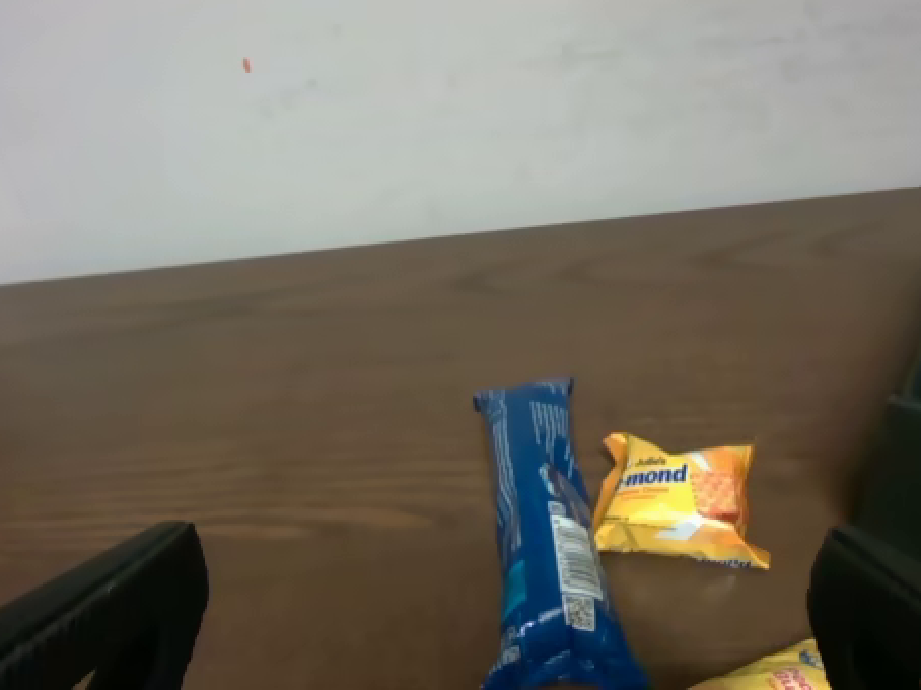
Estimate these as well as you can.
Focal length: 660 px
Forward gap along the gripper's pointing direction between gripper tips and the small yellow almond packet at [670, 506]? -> 0.14 meters from the fingertips.
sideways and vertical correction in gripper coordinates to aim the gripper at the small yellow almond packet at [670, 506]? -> You'd move 0.07 meters to the right and 0.12 meters down.
